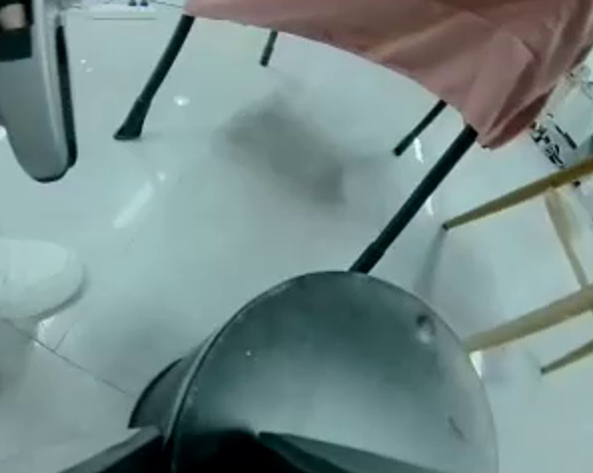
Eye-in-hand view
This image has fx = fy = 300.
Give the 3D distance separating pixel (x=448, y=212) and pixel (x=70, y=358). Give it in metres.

Approximately 0.945 m.

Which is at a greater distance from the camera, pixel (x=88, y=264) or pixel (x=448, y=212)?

Pixel (x=448, y=212).

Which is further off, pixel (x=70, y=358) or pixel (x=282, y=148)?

Pixel (x=282, y=148).

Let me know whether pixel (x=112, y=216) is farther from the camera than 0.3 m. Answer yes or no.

Yes.

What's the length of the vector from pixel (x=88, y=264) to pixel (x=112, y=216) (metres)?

Approximately 0.089 m.

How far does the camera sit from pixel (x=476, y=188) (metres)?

Approximately 1.089 m.

